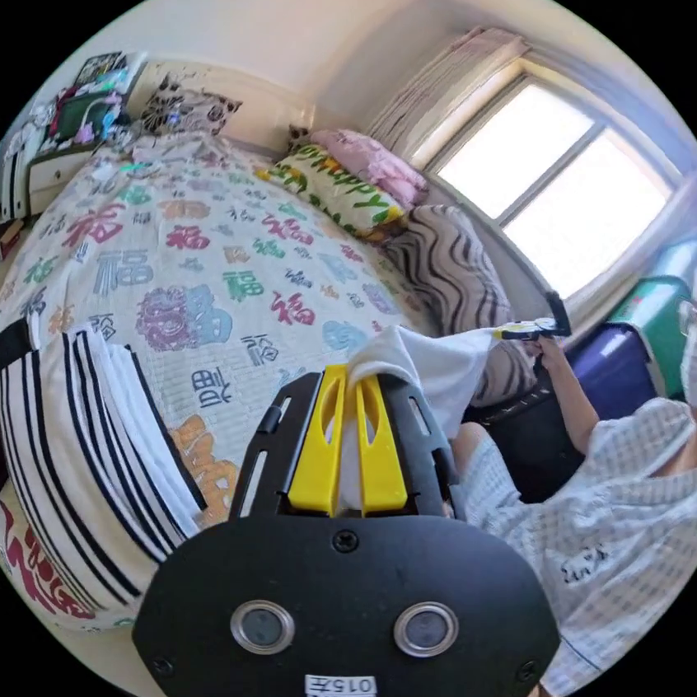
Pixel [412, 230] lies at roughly 109 centimeters from the camera.
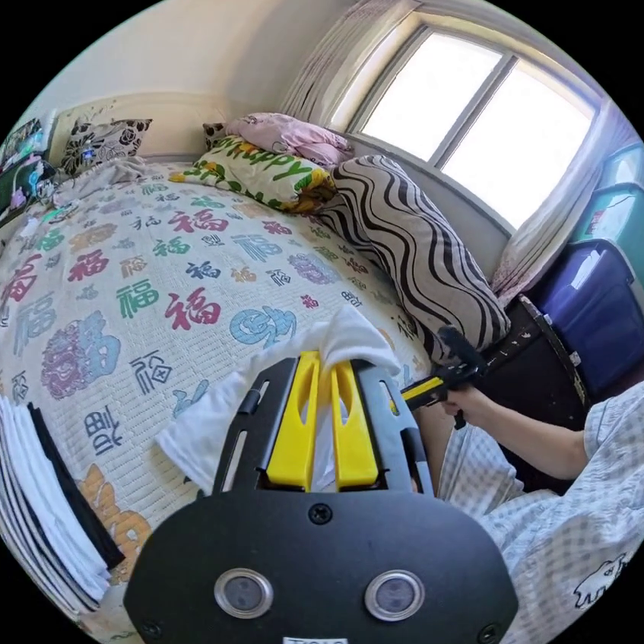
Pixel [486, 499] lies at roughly 23 centimeters from the camera.
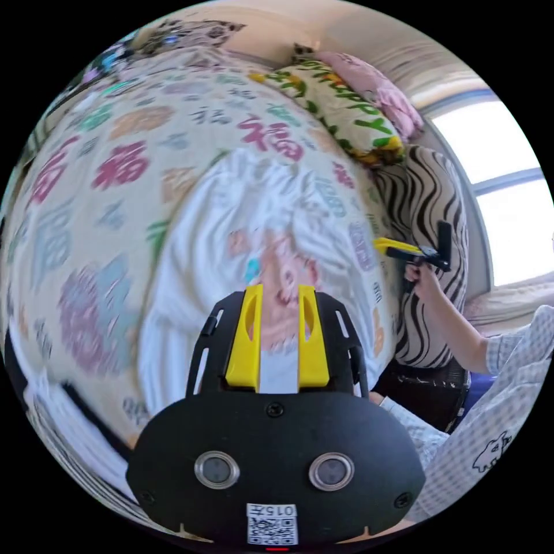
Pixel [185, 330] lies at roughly 22 centimeters from the camera.
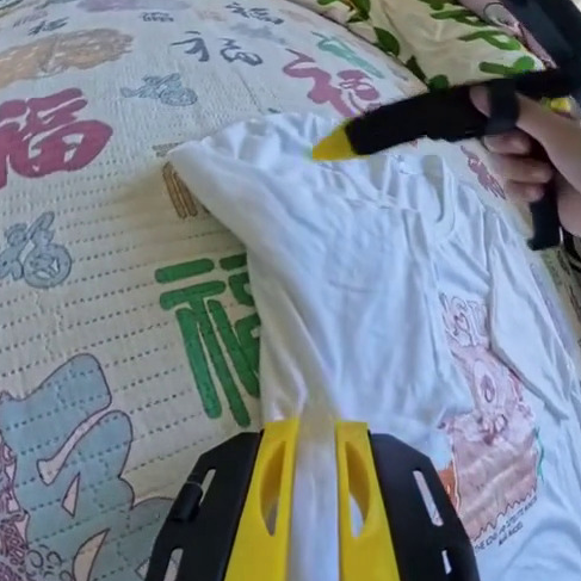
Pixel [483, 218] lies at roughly 44 centimeters from the camera.
